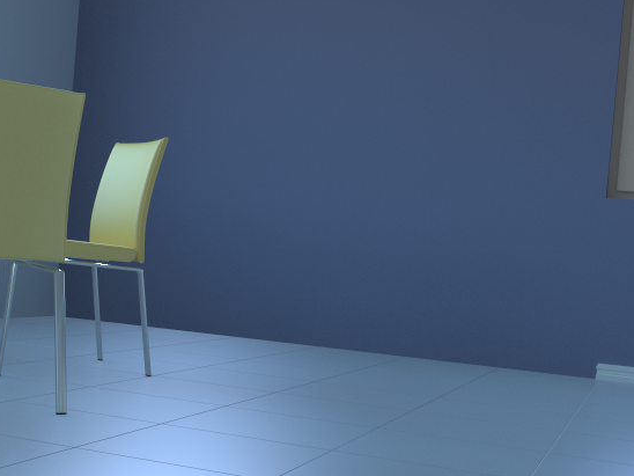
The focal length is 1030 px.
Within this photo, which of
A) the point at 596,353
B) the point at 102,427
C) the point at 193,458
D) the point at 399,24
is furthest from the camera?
the point at 399,24

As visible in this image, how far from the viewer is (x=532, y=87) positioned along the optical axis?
13.9 feet

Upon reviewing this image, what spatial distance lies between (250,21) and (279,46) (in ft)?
0.62

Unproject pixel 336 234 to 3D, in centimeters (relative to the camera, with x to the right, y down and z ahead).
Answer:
(8, -1, 447)

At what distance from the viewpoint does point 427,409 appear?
110 inches

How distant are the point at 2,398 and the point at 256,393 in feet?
2.45

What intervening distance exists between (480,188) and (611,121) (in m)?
0.56

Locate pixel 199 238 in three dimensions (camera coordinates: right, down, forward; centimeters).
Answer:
(-54, 0, 468)

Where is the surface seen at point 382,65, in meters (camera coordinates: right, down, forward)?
(0.28, -0.74, 4.44)

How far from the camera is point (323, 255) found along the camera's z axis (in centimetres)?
449

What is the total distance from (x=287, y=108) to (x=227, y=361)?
4.75 ft

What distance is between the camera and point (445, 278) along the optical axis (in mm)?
4316

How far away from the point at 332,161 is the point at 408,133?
352 millimetres

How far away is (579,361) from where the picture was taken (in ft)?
13.6

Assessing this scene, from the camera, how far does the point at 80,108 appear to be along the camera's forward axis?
2199mm

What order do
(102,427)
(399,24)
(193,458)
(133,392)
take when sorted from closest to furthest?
(193,458)
(102,427)
(133,392)
(399,24)

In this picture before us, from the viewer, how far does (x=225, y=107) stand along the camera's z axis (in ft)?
15.3

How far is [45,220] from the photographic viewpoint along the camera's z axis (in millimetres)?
2193

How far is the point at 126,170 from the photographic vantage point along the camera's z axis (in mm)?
3113

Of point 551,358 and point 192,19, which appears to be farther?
point 192,19

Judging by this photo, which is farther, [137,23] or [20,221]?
[137,23]

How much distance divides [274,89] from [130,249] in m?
1.85

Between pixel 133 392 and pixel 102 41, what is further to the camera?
pixel 102 41
